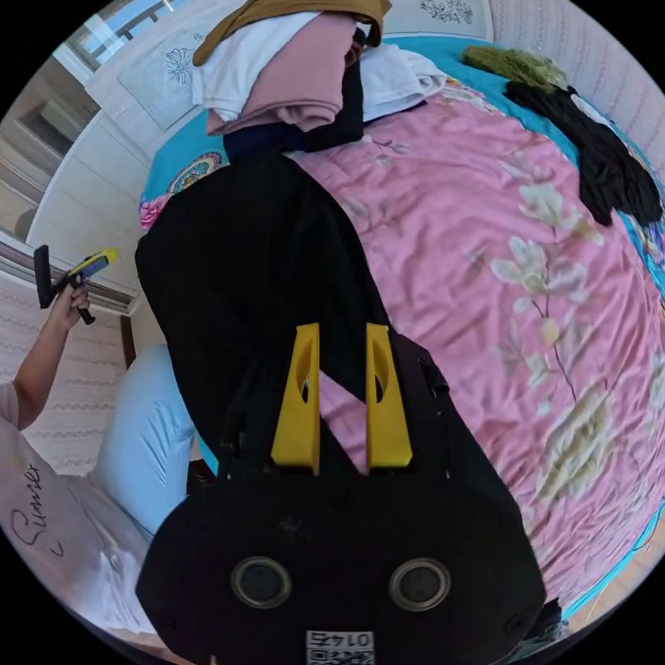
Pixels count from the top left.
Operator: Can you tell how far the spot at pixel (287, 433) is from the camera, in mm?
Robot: 67
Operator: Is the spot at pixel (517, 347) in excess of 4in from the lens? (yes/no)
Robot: yes
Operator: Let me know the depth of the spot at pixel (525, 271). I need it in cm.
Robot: 20
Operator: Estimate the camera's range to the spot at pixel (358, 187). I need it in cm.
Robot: 26
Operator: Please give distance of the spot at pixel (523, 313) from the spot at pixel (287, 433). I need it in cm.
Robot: 27
